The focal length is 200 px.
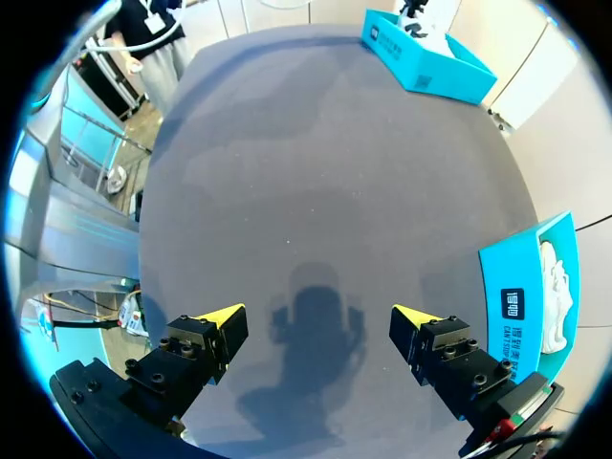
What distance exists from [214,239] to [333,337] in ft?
0.765

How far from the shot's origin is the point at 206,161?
0.321m

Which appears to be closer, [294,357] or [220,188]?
[294,357]

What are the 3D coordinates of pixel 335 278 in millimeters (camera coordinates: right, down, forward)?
(23, 61, 280)

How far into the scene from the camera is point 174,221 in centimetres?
29.5

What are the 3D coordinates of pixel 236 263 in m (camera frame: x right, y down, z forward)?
(-0.123, 0.042, 0.282)

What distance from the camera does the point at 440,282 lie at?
0.278 m

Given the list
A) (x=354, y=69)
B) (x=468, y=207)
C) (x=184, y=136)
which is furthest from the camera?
(x=354, y=69)

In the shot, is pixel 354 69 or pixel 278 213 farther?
pixel 354 69

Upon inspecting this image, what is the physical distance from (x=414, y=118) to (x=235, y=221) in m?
0.417

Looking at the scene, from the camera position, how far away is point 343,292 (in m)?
0.276

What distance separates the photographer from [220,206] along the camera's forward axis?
301mm

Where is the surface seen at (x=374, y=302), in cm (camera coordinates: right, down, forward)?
(8.0, 9.7, 27.3)

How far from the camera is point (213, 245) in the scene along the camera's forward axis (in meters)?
0.287

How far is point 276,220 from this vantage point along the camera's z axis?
0.297m

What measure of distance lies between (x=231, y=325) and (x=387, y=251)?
24.9cm

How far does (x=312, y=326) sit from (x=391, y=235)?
17.8 cm

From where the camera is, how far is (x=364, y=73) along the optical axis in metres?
0.387

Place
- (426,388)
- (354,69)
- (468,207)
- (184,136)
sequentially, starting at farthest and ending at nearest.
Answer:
(354,69)
(184,136)
(468,207)
(426,388)

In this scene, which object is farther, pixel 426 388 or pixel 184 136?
pixel 184 136

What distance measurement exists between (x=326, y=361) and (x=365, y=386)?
0.080 meters

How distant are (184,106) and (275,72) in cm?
26.1

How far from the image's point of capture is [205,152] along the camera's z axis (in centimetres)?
32.6
